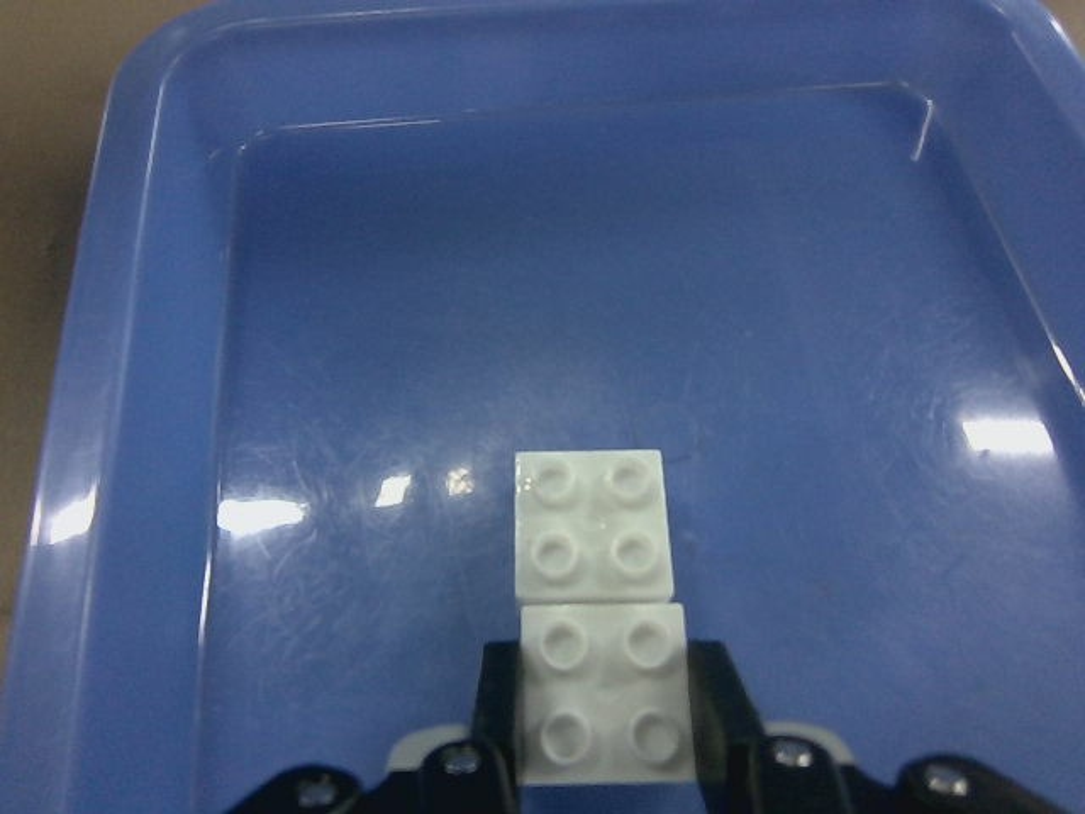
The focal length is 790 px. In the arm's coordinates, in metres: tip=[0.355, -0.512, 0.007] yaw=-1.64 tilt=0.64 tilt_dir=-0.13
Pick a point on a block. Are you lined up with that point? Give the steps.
Block: at (594, 541)
Spot straight below the gripper: (603, 691)
Offset right in the picture ≈ -0.002 m
Offset up in the picture ≈ 0.027 m
Picture right, in the arm's axes = (cos(yaw), sin(yaw)) = (cos(-1.64), sin(-1.64)) = (-0.069, -0.998)
Picture up, in the arm's axes = (-sin(yaw), cos(yaw)) = (0.998, -0.069)
Move = offset right × picture right + offset up × picture up = -0.002 × (-0.069, -0.998) + 0.027 × (0.998, -0.069) = (0.027, 0.000) m
New position = tip + move = (0.355, -0.512) + (0.027, 0.000) = (0.382, -0.512) m
Length of the move = √(0.027² + 0.000²) = 0.027 m
Lined up (within 0.02 m)? 0.027 ≥ 0.02, so no
